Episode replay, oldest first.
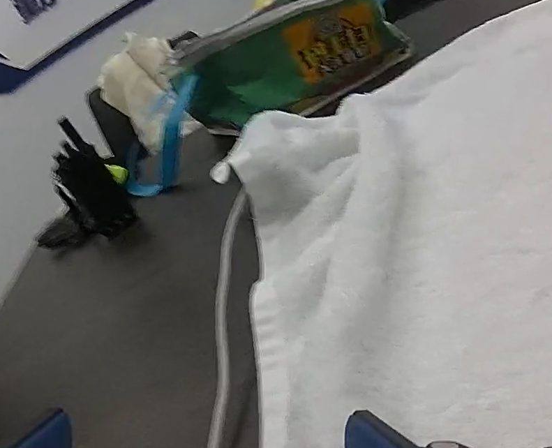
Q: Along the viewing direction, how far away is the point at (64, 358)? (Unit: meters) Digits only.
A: 0.386
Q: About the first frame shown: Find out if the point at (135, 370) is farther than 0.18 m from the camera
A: Yes
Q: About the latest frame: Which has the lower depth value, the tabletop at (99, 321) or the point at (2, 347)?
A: tabletop at (99, 321)
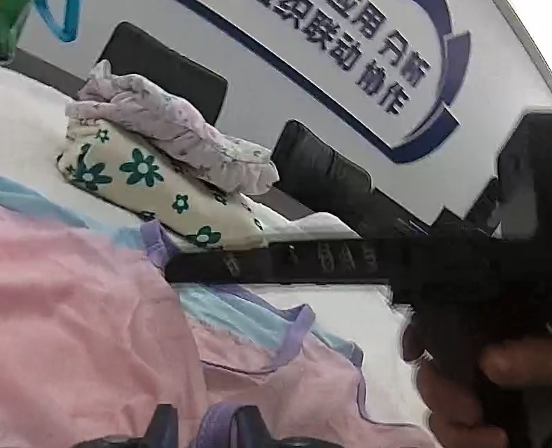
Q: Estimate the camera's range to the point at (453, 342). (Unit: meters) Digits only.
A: 0.198
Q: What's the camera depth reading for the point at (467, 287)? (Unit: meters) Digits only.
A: 0.182
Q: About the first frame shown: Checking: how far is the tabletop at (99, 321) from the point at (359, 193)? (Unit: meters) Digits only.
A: 0.243
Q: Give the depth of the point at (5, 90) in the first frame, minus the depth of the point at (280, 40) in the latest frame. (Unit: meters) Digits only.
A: -0.588
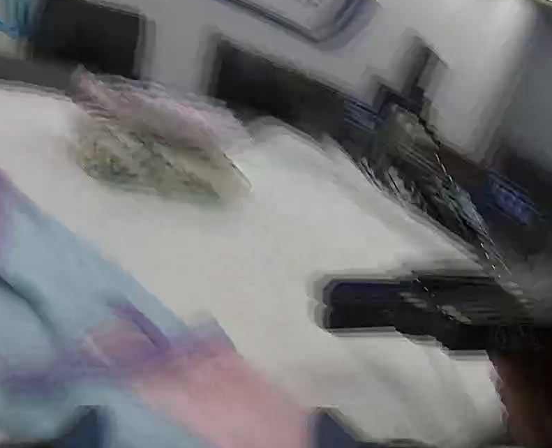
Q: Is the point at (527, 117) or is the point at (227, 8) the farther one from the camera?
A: point at (527, 117)
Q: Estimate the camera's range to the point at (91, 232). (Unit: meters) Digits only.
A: 0.381
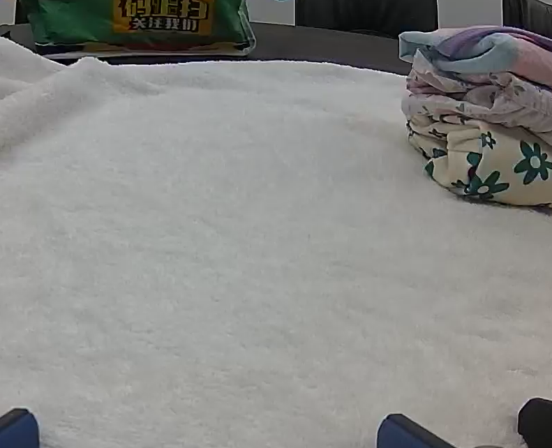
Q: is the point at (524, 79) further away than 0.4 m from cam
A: No
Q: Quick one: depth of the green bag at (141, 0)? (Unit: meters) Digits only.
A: 0.570
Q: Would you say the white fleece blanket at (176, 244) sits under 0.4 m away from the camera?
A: Yes
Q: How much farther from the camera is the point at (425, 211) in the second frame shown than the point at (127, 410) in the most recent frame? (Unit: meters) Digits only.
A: 3.809
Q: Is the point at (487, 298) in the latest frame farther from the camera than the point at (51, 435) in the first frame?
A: Yes
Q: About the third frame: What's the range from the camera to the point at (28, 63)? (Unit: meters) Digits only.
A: 0.964
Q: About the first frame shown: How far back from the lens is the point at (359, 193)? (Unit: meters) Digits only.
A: 0.317
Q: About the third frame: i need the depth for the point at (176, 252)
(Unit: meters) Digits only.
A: 0.412
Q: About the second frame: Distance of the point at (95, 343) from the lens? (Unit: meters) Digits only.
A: 0.204
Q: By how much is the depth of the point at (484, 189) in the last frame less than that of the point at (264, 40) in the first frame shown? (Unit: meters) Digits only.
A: 0.315
